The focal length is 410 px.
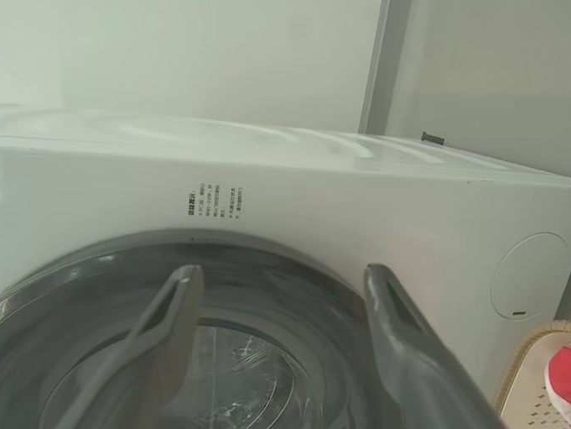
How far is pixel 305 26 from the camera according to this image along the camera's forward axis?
3.214 ft

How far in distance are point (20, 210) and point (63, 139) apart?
71mm

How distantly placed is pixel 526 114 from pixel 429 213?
345 millimetres

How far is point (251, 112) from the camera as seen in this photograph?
1019 mm

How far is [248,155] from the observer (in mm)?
415

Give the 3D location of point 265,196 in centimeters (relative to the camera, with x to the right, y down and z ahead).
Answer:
(-1.9, -1.7, 39.5)

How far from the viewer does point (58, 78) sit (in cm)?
92.5

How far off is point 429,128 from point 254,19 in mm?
450

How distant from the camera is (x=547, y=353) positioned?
0.39 meters

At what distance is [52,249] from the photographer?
37.0 centimetres

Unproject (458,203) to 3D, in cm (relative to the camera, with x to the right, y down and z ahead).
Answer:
(18.4, -1.2, 44.0)

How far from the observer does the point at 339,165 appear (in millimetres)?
427

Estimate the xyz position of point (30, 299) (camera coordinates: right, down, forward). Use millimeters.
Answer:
(-224, 74, 361)

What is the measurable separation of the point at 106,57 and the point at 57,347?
2.390 ft

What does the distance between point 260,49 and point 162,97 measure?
245 millimetres

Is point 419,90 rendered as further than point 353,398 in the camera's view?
Yes

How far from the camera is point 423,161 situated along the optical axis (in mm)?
522

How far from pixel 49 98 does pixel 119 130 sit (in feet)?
1.88

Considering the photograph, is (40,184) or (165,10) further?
(165,10)

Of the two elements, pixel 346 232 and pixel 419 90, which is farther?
pixel 419 90

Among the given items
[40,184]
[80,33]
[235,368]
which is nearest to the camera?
[40,184]

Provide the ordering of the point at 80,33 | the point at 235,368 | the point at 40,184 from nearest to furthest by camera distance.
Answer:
the point at 40,184
the point at 235,368
the point at 80,33

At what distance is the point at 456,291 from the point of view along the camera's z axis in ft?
1.53
